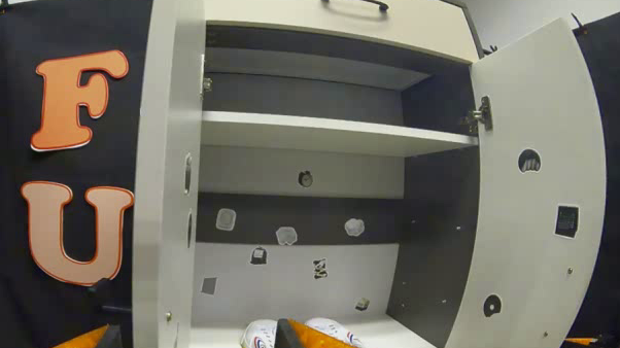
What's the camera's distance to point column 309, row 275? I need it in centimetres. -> about 71.1 centimetres
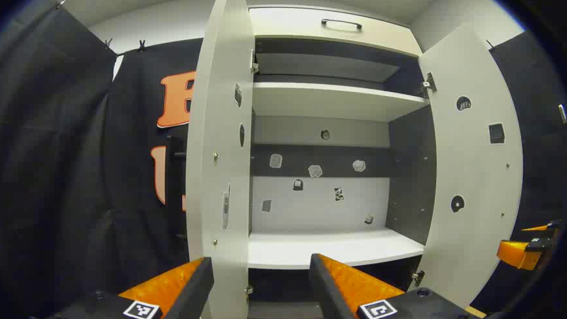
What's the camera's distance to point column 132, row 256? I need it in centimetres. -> about 72.8 centimetres
